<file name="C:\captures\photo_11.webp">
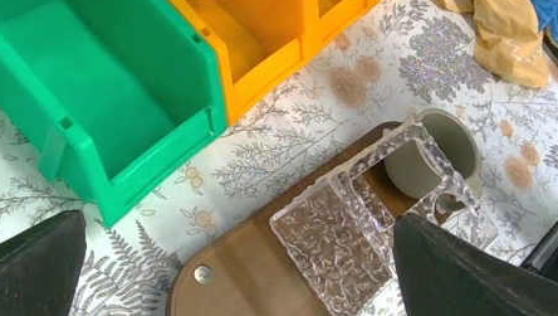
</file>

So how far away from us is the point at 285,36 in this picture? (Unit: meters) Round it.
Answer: 0.47
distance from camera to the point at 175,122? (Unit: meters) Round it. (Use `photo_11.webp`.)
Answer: 0.42
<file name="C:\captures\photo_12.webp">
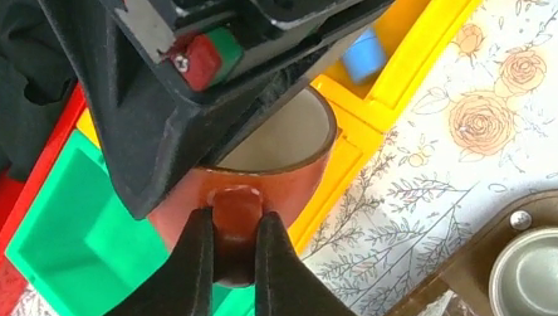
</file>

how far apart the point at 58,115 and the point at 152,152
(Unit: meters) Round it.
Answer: 0.30
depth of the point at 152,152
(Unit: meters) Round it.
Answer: 0.12
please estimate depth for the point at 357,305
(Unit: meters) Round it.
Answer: 0.39
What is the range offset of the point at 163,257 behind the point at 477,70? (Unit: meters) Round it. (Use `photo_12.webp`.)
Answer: 0.08
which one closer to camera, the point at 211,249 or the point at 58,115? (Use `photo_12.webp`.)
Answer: point at 211,249
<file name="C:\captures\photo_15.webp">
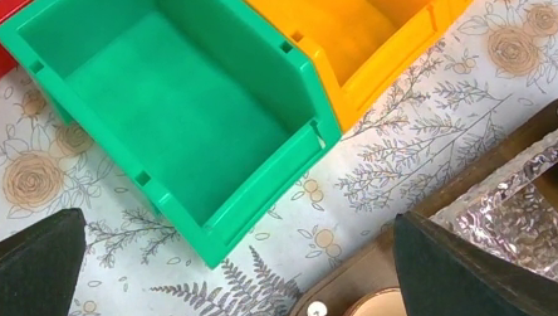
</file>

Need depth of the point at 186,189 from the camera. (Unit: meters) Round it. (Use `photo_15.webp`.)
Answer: 0.36
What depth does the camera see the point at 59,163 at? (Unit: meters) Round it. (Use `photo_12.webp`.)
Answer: 0.39
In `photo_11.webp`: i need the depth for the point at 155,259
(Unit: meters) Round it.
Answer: 0.37
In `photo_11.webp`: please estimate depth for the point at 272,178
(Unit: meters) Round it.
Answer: 0.44
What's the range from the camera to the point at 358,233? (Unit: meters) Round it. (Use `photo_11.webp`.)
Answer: 0.42
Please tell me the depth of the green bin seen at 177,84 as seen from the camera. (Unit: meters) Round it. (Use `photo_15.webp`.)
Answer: 0.38
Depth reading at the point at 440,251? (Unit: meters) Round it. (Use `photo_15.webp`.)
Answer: 0.12
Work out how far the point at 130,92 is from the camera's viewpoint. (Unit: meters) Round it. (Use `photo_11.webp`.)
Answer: 0.41
